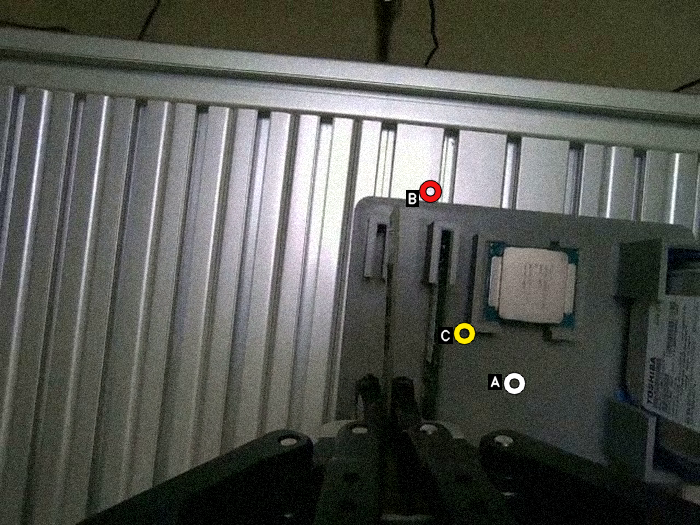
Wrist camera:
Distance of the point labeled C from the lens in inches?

10.2 inches from the camera.

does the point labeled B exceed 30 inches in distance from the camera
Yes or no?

No.

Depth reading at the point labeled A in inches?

I'd estimate 10.1 inches.

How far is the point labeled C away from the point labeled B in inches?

Straight line: 3.5 inches.

